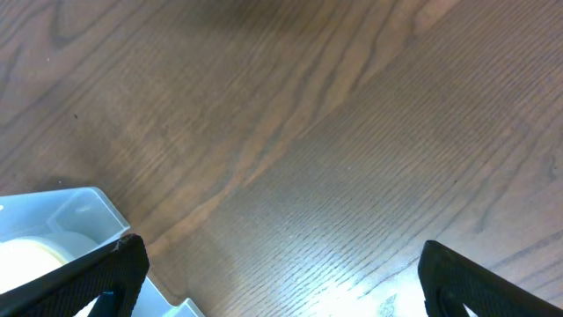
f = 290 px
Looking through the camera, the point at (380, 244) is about twenty-eight centimetres away.
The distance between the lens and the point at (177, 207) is thirty-one centimetres.
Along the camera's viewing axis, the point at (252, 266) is thirty centimetres out.
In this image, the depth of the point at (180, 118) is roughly thirty centimetres.
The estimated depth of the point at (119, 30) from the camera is thirty centimetres.
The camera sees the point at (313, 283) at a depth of thirty centimetres.
